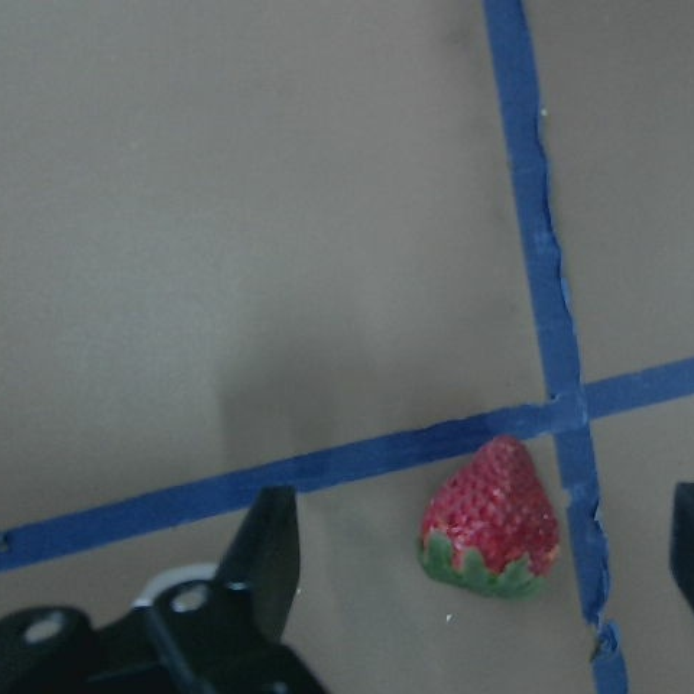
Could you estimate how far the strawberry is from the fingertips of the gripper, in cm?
1.5
